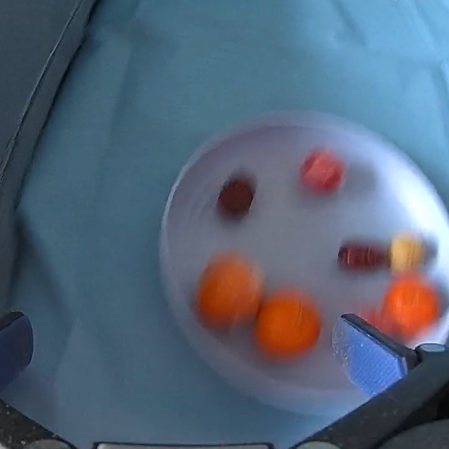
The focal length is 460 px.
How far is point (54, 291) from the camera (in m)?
0.263
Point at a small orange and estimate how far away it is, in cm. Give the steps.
Pixel: (286, 330)
Opposite edges: (288, 289), (288, 358)
Apparent size = 358 − 289 = 69 px
True size ≈ 3.8 cm
Distance from the camera = focal length × true size / apparent size = 460 × 3.8 / 69 = 25.3 cm
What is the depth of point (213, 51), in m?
0.390
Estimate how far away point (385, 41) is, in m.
0.416
